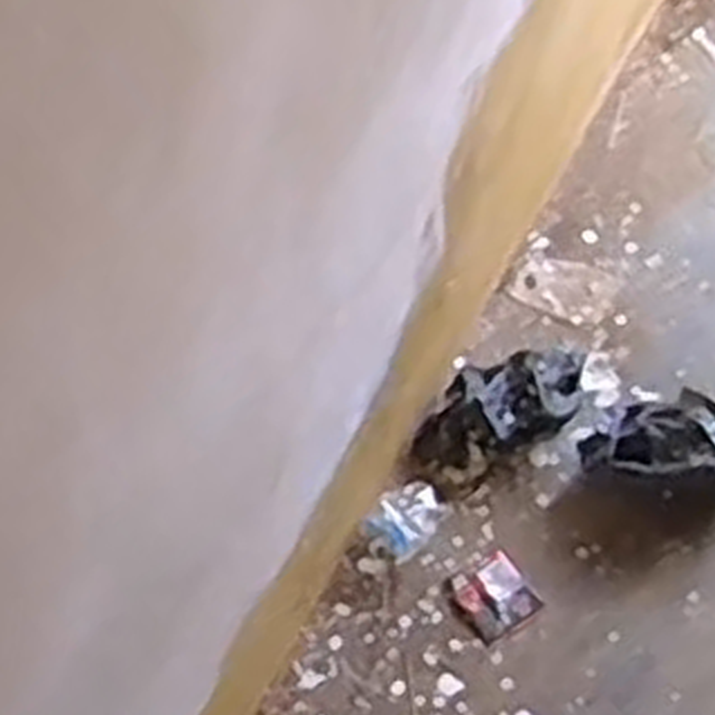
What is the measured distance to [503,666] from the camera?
1511mm

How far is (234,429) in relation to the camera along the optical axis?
1.018 metres

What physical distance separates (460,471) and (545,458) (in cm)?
10.1

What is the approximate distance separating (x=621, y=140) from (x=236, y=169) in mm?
1147

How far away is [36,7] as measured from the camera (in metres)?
0.602

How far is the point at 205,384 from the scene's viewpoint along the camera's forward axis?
3.070 feet

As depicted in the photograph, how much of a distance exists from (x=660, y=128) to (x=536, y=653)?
0.776 m

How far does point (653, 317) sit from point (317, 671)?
618 millimetres

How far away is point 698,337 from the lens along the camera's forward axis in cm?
175.3

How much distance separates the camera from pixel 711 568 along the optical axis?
1546mm

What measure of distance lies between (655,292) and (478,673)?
549 millimetres

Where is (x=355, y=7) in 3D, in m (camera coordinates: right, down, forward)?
(-0.002, -0.220, 0.931)

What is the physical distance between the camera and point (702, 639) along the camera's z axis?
59.43 inches

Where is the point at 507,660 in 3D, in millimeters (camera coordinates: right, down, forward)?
(165, 332, 1514)

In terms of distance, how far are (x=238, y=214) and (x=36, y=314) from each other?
219 mm

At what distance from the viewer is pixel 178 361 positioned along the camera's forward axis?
34.82 inches

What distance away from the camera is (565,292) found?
177.7cm

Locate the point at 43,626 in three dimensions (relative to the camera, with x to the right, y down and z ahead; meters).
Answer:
(-0.196, 0.168, 0.855)
